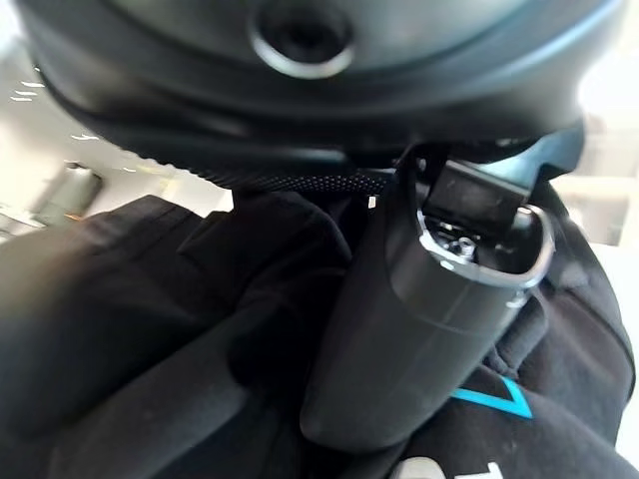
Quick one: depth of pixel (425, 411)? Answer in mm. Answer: About 66 millimeters
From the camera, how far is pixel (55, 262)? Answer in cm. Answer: About 9.7 centimeters
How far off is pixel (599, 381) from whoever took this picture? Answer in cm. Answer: About 10.9 centimeters
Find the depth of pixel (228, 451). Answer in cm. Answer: About 7.6 centimeters
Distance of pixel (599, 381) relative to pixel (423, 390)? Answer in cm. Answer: About 9.3 centimeters
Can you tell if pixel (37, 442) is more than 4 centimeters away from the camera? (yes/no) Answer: Yes
